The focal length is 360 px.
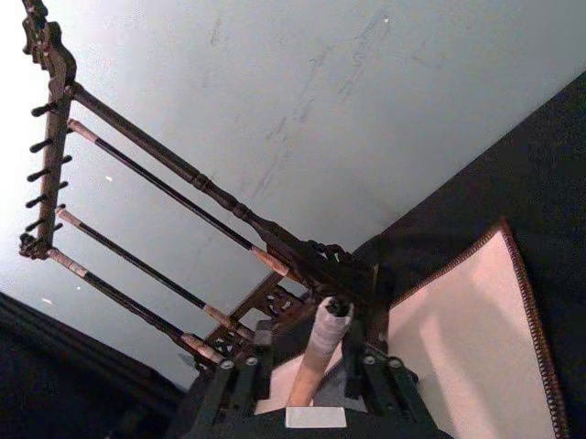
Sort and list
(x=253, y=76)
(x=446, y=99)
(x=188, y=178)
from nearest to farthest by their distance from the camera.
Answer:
(x=188, y=178) → (x=446, y=99) → (x=253, y=76)

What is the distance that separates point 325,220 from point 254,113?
16.8 centimetres

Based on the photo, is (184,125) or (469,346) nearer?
(469,346)

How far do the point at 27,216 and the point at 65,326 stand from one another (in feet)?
1.504

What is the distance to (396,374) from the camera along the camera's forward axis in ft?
0.453

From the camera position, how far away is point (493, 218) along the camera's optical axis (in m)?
0.273

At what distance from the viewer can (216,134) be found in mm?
449

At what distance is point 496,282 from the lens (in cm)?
22.1

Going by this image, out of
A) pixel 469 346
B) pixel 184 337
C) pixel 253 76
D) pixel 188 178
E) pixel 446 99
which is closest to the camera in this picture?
pixel 469 346

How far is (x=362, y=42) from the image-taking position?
1.091 ft

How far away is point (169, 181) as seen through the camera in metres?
0.525

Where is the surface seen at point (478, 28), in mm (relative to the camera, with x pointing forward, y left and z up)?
(299, -157, 160)

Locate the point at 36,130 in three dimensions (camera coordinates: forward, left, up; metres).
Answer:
(0.546, 0.389, 0.137)

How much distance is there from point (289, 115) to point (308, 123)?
0.022 m

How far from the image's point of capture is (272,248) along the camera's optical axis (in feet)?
1.020

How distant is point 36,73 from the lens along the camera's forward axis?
1.563 feet

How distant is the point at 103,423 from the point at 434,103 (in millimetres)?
1110

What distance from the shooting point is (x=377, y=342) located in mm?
296

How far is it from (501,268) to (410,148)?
193mm

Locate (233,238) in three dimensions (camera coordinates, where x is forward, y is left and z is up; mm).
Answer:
(308, 48, -16)

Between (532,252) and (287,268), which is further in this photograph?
(287,268)

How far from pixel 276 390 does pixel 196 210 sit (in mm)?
272

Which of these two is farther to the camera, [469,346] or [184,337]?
[184,337]
